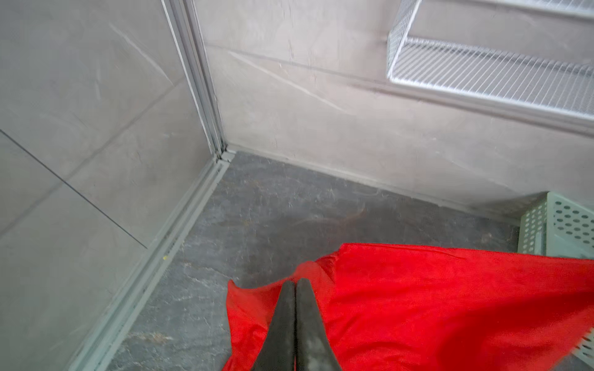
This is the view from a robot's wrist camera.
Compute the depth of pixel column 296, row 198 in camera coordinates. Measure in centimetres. 47.8 cm, roughly.
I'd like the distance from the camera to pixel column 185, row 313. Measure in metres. The camera is 0.337 m from pixel column 185, row 313.
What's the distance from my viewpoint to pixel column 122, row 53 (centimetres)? It's about 29.8 cm away.
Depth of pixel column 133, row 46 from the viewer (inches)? Approximately 12.2 in.
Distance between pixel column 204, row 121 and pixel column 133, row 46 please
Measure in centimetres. Just about 20.4 cm.
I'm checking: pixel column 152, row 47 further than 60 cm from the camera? No
